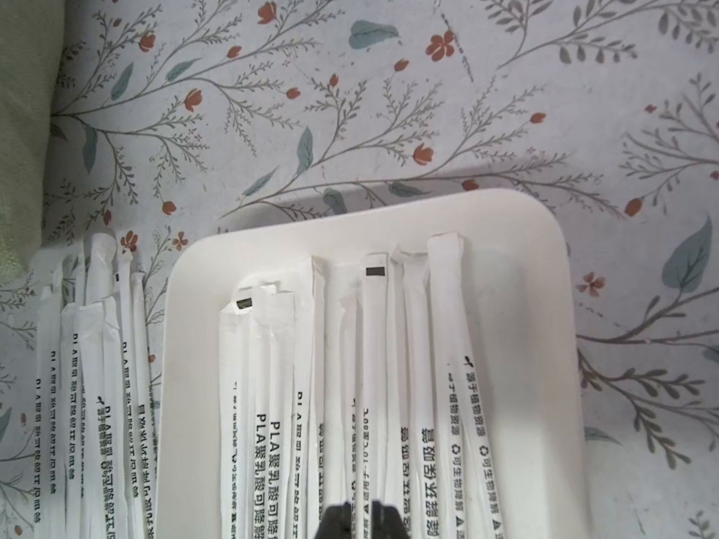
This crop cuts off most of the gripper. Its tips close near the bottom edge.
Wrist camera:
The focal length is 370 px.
Compute the x-y correction (gripper frame, no approach) needed to point the gripper at the box at x=549, y=339. Measure in inches. Positive means right and up.
=> (3.4, 0.2)
Would the straw at x=374, y=339 remain out ahead of the end effector after it moves 3 in forward?
=> yes
What's the approach-axis offset to the box at x=549, y=339 from the fingertips? Measure in inches.
=> 3.4
